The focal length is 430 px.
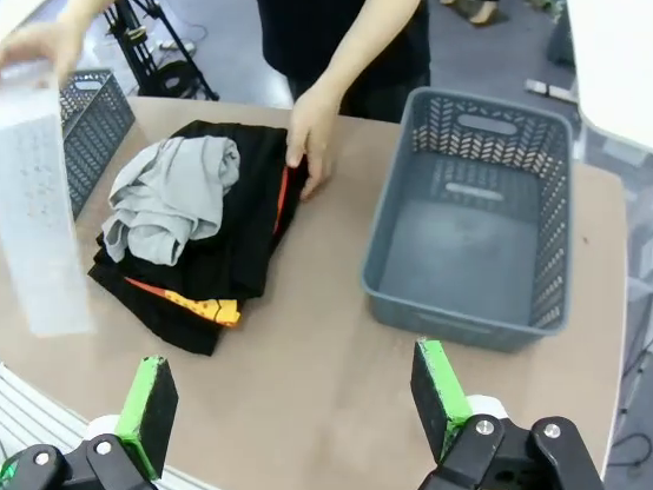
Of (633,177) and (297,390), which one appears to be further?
(633,177)

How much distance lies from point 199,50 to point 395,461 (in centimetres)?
246.8

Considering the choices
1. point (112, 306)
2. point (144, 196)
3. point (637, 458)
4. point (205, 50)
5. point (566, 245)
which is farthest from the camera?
point (205, 50)

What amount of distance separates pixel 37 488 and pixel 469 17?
2.64 m

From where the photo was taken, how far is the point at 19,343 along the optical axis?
0.59 m

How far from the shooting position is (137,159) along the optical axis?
529mm

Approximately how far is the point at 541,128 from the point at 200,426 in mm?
603

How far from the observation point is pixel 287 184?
1.913 feet

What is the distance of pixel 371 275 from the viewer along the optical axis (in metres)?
0.48

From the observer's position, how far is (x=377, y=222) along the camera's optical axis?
0.47 meters

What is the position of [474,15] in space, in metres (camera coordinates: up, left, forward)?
(1.307, -0.854, 2.113)

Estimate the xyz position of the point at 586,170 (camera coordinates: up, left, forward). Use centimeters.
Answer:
(12.1, -42.2, 60.1)

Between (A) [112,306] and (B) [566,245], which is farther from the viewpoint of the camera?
(A) [112,306]

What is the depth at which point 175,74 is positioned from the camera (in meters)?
2.19

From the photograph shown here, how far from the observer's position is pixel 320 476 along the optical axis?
0.46 meters

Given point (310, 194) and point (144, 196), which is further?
point (310, 194)

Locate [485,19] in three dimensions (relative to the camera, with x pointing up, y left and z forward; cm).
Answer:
(127.0, -90.2, 207.7)

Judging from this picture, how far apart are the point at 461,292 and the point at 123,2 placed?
1.53 metres

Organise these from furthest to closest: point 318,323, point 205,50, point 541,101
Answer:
point 205,50, point 541,101, point 318,323

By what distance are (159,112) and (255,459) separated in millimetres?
659

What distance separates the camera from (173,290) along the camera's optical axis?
491 millimetres

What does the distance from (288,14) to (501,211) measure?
1.625 ft

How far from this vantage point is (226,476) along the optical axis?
0.47m
